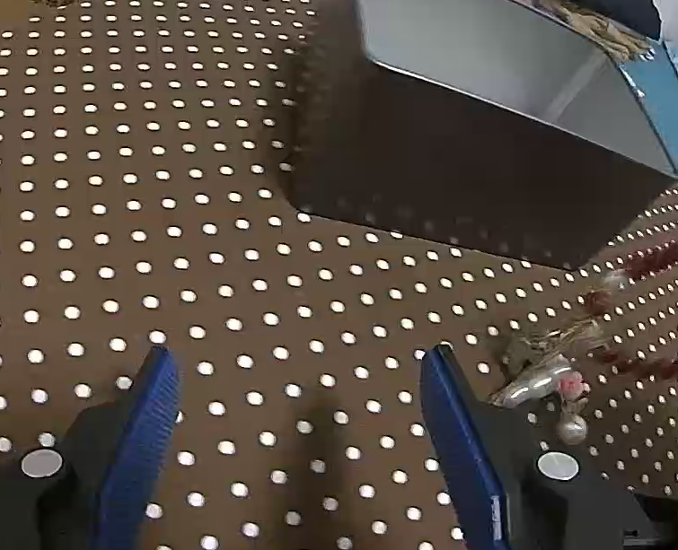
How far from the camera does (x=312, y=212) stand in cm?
20.2

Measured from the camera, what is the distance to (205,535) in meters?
0.132

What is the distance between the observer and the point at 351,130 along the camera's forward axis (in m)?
0.169

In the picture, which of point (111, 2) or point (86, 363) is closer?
point (86, 363)

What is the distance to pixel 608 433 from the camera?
20.2cm

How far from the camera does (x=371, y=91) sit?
0.511 ft

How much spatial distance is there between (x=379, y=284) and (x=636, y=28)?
1.455m

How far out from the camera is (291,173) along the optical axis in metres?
0.209

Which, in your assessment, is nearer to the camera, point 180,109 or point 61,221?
point 61,221

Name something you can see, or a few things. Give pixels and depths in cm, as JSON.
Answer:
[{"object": "box", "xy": [418, 175], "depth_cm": 18.7}, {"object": "pearl", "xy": [573, 430], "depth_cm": 18.7}]

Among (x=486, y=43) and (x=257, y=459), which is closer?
(x=257, y=459)

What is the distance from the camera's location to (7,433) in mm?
123

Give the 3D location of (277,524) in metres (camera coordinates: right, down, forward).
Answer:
(-0.016, 0.068, 0.141)

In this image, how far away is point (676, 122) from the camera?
122.6 centimetres

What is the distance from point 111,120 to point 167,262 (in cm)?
6.4

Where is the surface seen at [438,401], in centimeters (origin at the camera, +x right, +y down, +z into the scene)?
(2.0, 2.6, 11.1)

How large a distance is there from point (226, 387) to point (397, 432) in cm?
5.5

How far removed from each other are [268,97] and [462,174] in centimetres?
9.3
